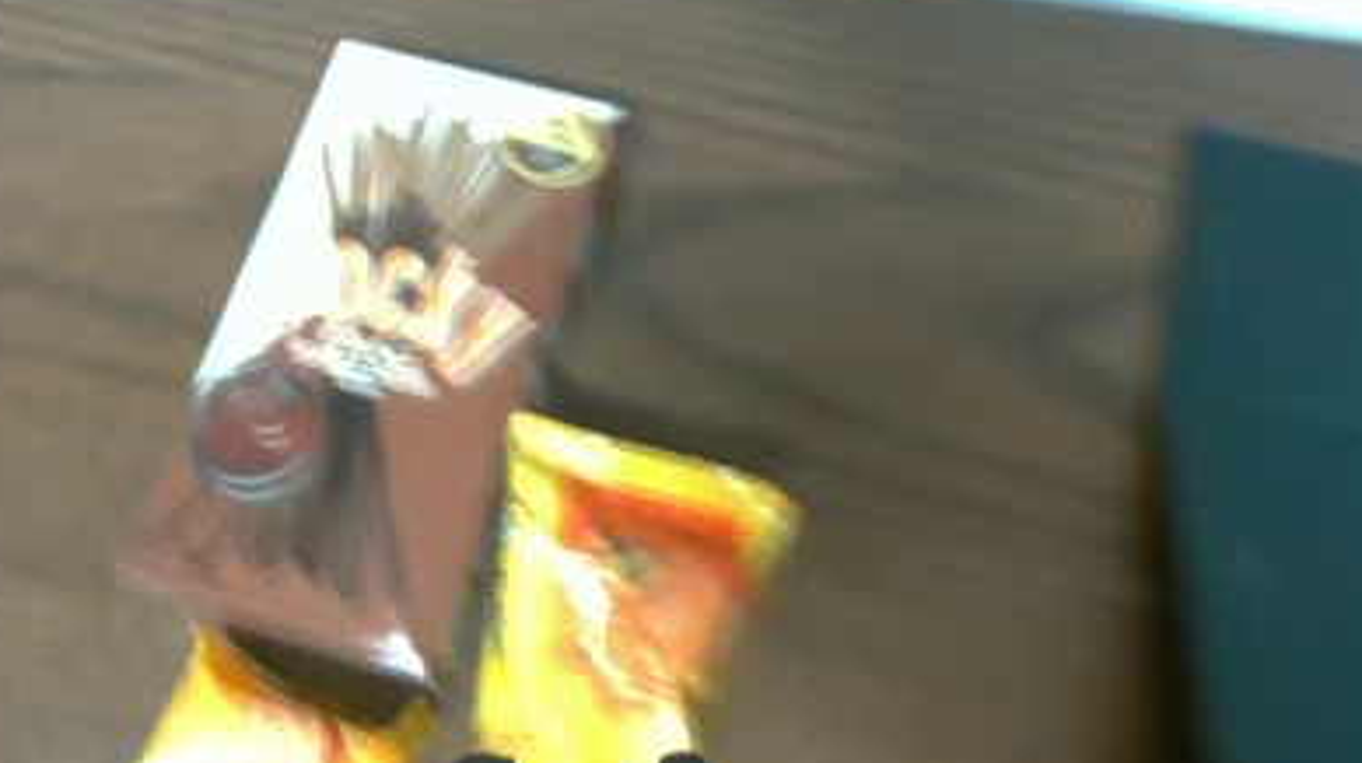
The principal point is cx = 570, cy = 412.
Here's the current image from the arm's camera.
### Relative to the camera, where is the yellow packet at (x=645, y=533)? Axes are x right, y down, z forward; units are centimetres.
1.6, 2.8, 25.5

